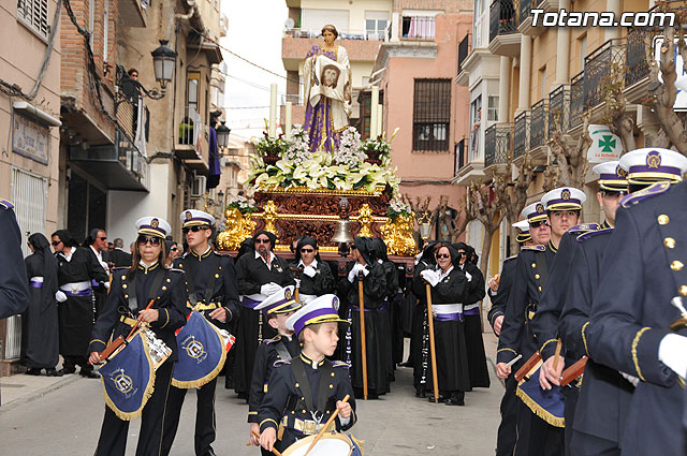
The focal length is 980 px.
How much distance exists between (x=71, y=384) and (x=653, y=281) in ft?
35.5

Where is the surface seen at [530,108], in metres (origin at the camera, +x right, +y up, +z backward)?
(5.12, 3.26, -26.88)

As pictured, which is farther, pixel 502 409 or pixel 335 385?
pixel 502 409

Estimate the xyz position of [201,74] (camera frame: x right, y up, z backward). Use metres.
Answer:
(-4.94, 5.33, -34.16)

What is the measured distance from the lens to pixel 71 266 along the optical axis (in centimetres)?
1400

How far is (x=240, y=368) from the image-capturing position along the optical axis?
1181 cm

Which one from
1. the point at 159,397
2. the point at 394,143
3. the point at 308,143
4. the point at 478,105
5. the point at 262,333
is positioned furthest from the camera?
the point at 394,143

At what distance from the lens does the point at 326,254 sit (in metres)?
14.3

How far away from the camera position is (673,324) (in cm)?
305

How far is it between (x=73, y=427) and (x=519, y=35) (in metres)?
22.3

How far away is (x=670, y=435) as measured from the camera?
120 inches

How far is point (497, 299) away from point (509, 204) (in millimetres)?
14025

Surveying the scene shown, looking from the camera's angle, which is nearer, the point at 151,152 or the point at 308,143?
the point at 308,143

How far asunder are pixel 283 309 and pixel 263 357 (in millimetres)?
519

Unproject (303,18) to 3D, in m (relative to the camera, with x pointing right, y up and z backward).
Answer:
(-2.44, 12.68, -59.56)

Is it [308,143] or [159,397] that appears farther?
[308,143]

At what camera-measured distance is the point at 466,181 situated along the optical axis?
119 ft

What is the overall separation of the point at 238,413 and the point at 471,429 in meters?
2.54

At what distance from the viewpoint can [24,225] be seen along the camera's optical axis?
1360 cm

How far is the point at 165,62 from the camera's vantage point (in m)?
20.0

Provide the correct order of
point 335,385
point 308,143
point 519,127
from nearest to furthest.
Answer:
point 335,385, point 308,143, point 519,127

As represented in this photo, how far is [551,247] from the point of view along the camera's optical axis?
6.88 meters

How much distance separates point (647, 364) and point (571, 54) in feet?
71.5
